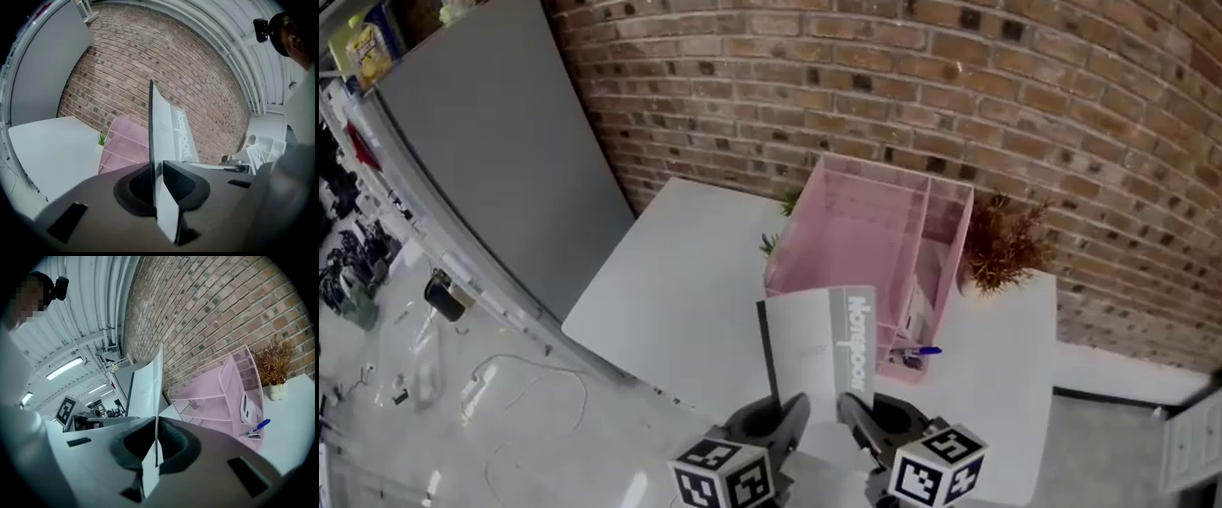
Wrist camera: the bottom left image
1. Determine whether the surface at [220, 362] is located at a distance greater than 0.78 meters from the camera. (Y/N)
N
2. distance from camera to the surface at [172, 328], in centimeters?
Approximately 56.6 centimeters
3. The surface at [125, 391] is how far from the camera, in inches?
Approximately 35.6 inches
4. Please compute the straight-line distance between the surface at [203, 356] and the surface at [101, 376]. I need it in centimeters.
Approximately 421.8 centimeters
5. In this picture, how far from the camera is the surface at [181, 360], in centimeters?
Approximately 66.7 centimeters
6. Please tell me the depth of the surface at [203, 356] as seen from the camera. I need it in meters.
Approximately 0.483 meters
